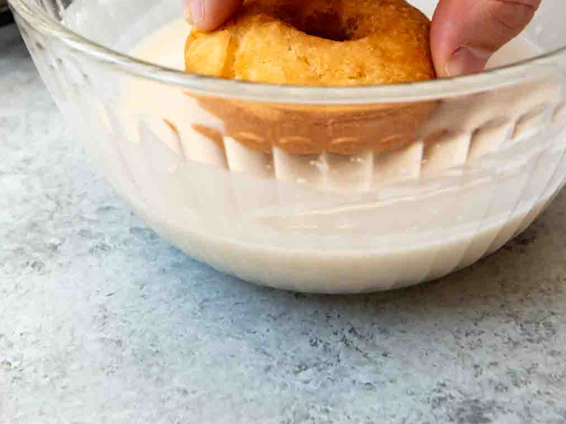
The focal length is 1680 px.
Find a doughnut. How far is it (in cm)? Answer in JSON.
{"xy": [317, 55], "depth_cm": 50.0}
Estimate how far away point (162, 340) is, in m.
0.49
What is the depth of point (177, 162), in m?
0.48
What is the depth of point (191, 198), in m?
0.48
